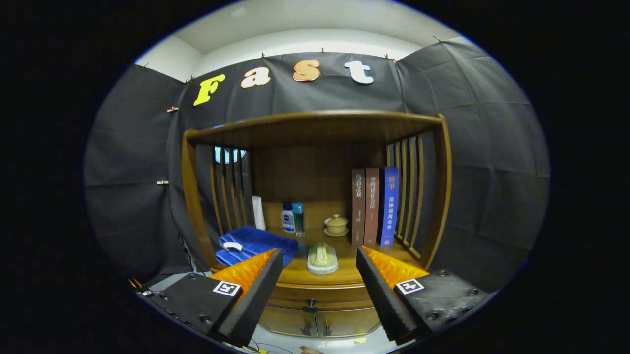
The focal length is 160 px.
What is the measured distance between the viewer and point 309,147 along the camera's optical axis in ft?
1.923

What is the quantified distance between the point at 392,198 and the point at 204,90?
1555 mm

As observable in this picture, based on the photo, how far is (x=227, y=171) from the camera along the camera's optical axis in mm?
450

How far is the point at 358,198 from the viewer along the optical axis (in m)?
0.422

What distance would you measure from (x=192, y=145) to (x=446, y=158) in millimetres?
532

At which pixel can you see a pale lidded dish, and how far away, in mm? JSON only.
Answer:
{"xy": [336, 227], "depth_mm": 504}

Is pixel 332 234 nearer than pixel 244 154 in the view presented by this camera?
Yes

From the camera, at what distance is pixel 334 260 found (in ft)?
1.117

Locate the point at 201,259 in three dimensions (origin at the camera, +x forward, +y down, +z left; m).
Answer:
(0.954, 0.754, 1.007)

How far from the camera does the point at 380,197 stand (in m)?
0.422

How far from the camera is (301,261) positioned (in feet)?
1.233

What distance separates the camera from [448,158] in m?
0.223

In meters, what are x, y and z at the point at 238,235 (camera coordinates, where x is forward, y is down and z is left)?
(0.386, 0.164, 0.221)

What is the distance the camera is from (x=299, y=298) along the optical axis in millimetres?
273

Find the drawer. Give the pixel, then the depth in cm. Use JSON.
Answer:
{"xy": [315, 297], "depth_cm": 26.9}

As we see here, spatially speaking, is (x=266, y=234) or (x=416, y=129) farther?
(x=266, y=234)

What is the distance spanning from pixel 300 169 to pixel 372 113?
40.7 centimetres

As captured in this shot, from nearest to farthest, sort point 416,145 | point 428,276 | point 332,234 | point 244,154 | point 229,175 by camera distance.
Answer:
point 428,276 → point 416,145 → point 229,175 → point 332,234 → point 244,154

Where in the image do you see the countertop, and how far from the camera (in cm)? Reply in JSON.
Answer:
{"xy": [305, 275], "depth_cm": 31.3}

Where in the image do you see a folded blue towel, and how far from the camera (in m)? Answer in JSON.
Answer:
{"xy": [253, 243], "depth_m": 0.365}

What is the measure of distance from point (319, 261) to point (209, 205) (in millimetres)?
1023
